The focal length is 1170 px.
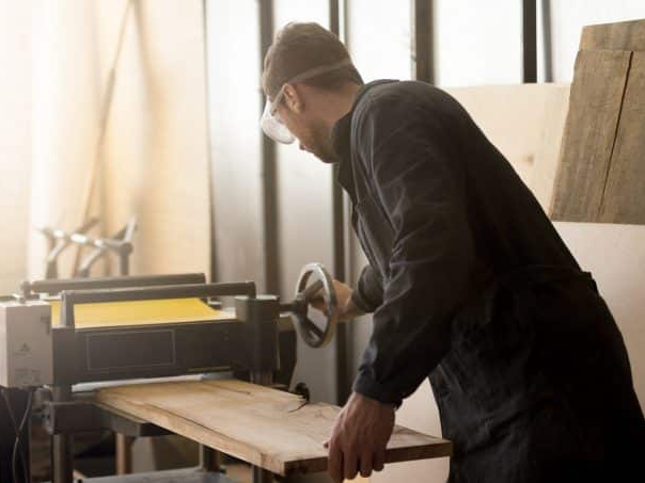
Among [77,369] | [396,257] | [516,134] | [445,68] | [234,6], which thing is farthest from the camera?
[234,6]

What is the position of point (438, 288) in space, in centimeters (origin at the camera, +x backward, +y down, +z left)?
(-174, 7, -17)

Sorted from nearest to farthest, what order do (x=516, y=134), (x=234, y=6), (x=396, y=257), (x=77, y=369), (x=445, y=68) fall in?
1. (x=396, y=257)
2. (x=77, y=369)
3. (x=516, y=134)
4. (x=445, y=68)
5. (x=234, y=6)

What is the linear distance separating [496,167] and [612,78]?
827 mm

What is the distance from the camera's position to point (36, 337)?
252cm

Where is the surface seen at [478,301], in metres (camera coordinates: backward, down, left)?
(-1.94, 0.10, -0.26)

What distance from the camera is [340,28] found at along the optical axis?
414 cm

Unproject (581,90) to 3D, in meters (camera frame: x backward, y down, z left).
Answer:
(-2.73, -0.35, -0.60)

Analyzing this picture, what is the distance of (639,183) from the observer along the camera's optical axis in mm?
2581

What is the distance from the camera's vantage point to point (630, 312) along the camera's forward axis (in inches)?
101

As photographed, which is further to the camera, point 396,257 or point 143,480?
point 143,480

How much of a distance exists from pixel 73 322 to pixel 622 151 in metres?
1.27

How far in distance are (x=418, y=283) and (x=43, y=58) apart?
13.6 feet

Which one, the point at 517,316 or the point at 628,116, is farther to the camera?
the point at 628,116

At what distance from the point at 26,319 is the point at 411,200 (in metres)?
1.11

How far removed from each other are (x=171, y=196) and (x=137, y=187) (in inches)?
14.0

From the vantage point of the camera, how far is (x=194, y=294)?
2.65 metres

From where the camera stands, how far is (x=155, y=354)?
2616 millimetres

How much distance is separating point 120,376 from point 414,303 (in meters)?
1.04

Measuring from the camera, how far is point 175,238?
204 inches

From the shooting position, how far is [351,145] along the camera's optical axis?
197 centimetres

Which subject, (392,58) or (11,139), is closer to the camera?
(392,58)

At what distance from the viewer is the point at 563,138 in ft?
9.08
